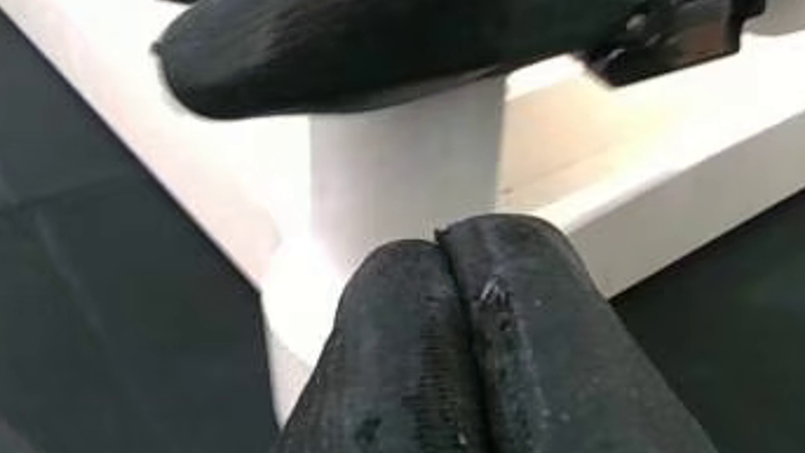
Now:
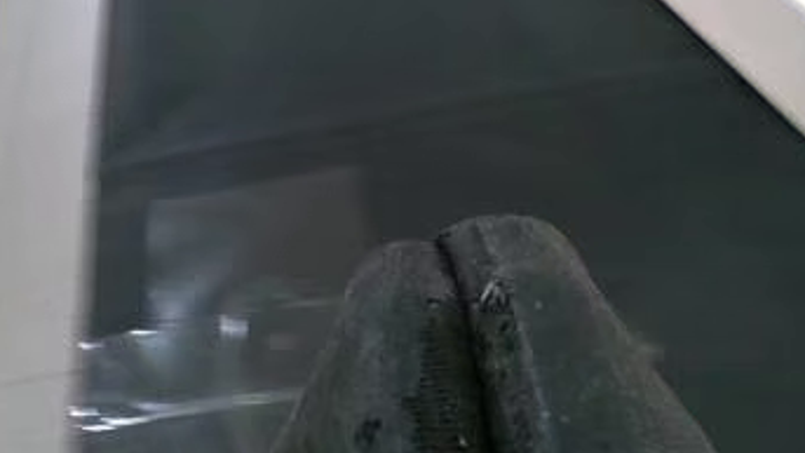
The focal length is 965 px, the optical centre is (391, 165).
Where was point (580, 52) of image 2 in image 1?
[13, 165]
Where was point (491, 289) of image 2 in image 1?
on the gripper
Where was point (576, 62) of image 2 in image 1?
[6, 175]
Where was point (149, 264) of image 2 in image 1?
out of view
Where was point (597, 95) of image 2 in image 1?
[22, 206]
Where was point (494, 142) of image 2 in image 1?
out of view
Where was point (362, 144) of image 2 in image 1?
out of view
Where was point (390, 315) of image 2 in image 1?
on the gripper
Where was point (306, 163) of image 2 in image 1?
out of view
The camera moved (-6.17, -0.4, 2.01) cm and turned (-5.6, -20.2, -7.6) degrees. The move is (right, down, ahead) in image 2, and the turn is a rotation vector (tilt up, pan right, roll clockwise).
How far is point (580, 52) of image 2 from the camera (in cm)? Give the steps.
In image 1: (13, 165)
Lens distortion: small
With the camera's turn undone = (13, 165) rotated by (5.6, 20.2, 7.6) degrees = (378, 48)
Shift in x = 378 − 580 = -202 px
Pixels from centre = 378 − 391 = -13 px
Depth = (focal length × move right − pixels from centre × move ahead) ÷ shift = (965 × (-6.17) − (-13) × 2.01) ÷ (-202) = (-5954.05 − (-26.13)) ÷ (-202) = -5927.92 ÷ (-202) = 29.3 cm
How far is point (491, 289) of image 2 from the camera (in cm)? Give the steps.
In image 1: it moves with the camera, so can't triangulate
Depth by eye ≈ 7.9 cm
